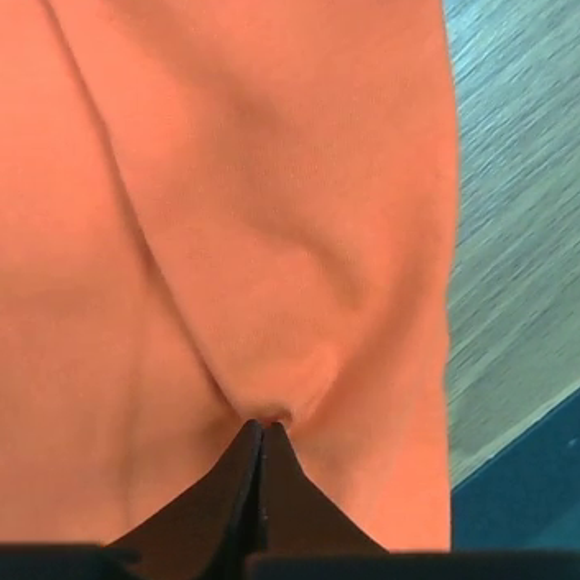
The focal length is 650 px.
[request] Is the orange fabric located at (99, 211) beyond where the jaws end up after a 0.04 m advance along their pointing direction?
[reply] no
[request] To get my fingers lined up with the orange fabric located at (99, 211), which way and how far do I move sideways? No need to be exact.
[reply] 3 cm left
